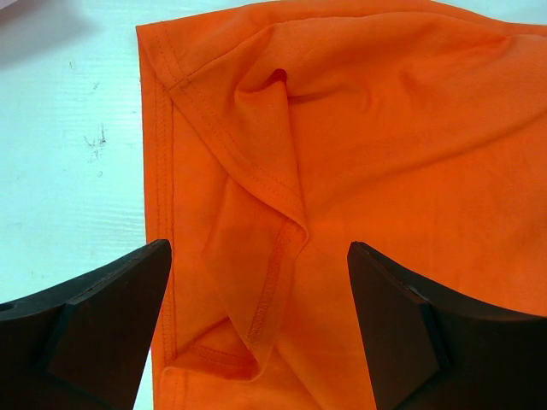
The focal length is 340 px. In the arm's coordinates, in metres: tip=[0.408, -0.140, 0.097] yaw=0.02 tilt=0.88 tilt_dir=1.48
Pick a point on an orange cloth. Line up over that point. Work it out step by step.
Orange cloth: pixel (312, 127)
Going straight down, the gripper lands at: (248, 236)
Offset right in the image ~ 0.042 m
Offset up in the image ~ 0.071 m
Image right, in the arm's axes = (cos(yaw), sin(yaw)) = (cos(0.02), sin(0.02)) = (1.000, 0.020)
Image up, in the arm's axes = (-sin(yaw), cos(yaw)) = (-0.020, 1.000)
Move = offset right * image right + offset up * image up = 0.042 * (1.000, 0.020) + 0.071 * (-0.020, 1.000) = (0.041, 0.072) m
Goal = tip + move = (0.408, -0.140) + (0.041, 0.072) = (0.449, -0.068) m
Length of the move = sqrt(0.041**2 + 0.072**2) = 0.083 m
Lined up to begin with (within 0.02 m)? 0.083 >= 0.02, so no
